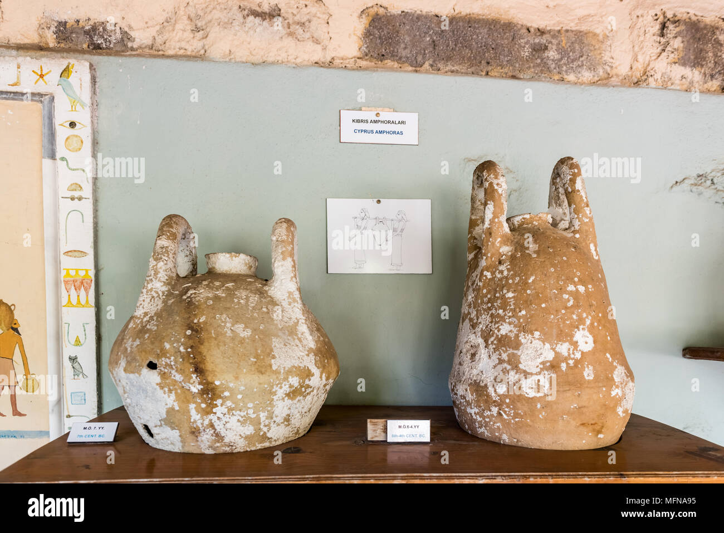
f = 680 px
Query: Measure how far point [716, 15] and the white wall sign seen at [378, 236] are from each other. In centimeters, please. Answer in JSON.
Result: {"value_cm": 105}
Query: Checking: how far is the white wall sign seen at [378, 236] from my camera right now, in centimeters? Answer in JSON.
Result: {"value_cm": 169}
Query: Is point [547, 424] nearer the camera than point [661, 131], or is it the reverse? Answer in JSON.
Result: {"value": "point [547, 424]"}
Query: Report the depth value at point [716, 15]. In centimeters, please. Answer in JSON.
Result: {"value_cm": 177}
